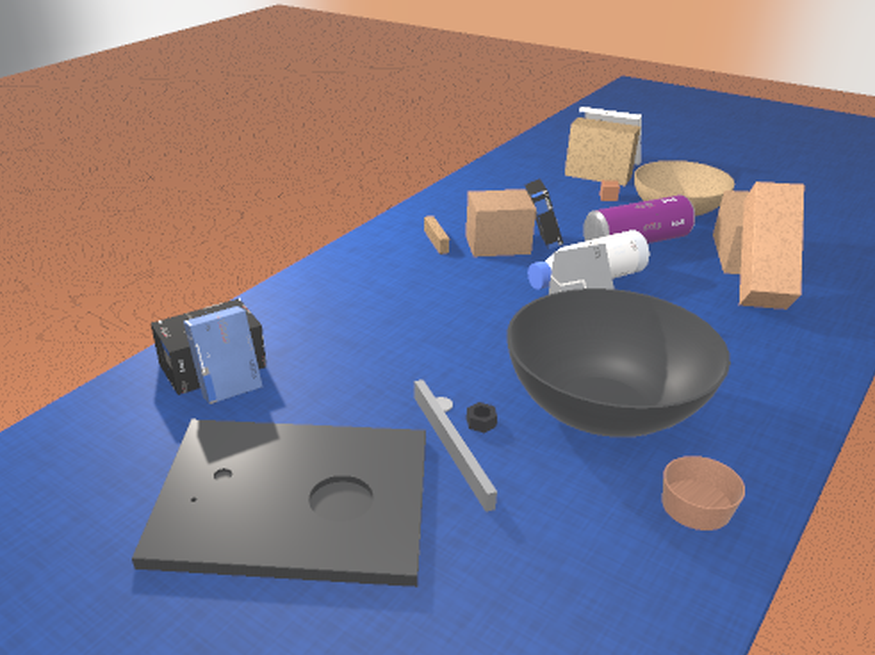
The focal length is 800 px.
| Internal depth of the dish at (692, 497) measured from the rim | 2.2 cm |
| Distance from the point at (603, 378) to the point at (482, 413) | 13.7 cm |
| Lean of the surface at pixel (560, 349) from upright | 43 degrees |
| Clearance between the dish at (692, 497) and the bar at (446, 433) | 13.3 cm |
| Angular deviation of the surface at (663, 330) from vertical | 24 degrees |
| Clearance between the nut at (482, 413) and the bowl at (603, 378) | 3.3 cm |
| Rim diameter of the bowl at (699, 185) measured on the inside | 12.6 cm |
